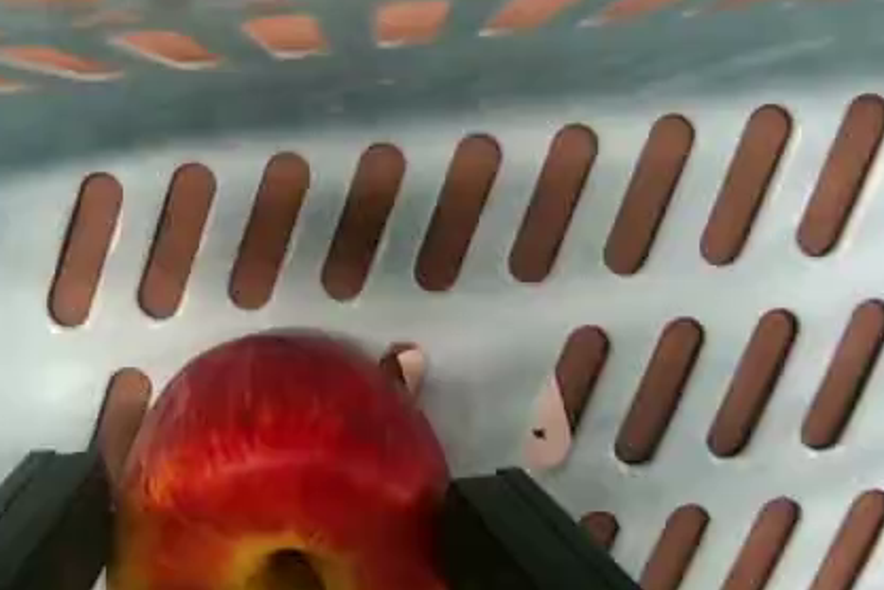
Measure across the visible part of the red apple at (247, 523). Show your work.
Physical size ≈ 5.3 cm
Endpoints: (115, 523), (433, 523)
Size in the image = 433 - 115 = 318 px
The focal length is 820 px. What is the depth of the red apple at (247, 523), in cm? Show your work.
Depth = focal length * physical size / size in the image = 820 * 5.3 / 318 = 13.7 cm
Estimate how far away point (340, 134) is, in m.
0.186
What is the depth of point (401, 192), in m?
0.188
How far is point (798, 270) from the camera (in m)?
0.187
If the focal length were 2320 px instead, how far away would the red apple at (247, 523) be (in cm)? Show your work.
Depth = focal length * physical size / size in the image = 2320 * 5.3 / 318 = 38.7 cm
